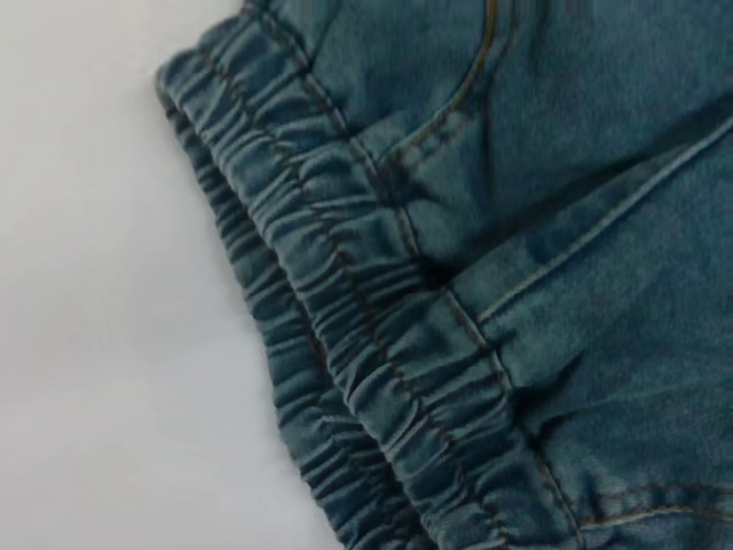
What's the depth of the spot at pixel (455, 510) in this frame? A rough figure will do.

Roughly 0.21 meters.

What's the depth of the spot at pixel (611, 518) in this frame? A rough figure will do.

Roughly 0.22 meters.

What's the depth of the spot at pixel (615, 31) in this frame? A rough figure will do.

Roughly 0.23 meters.

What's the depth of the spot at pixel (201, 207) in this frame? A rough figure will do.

Roughly 0.24 meters.

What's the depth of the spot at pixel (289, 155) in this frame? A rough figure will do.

Roughly 0.22 meters.

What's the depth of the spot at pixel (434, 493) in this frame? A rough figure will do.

Roughly 0.21 meters.

